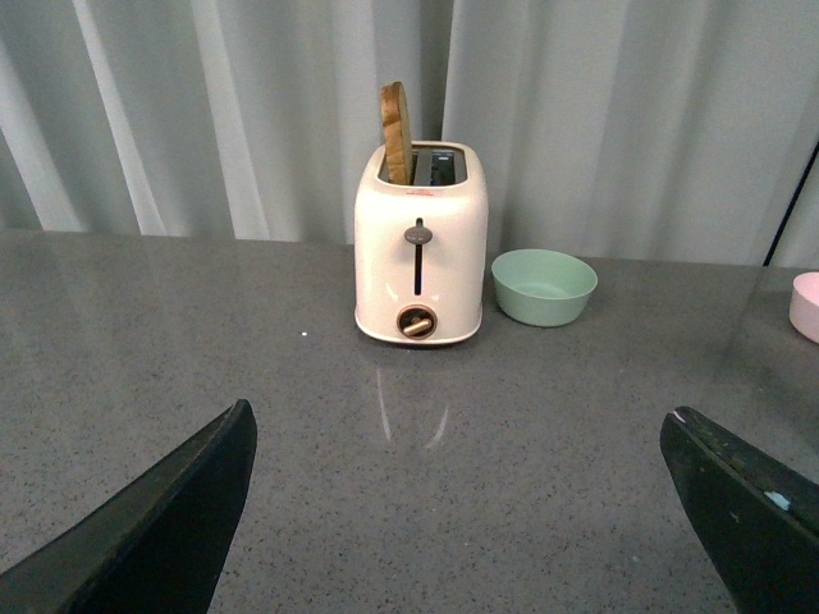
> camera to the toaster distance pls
approximately 45 cm
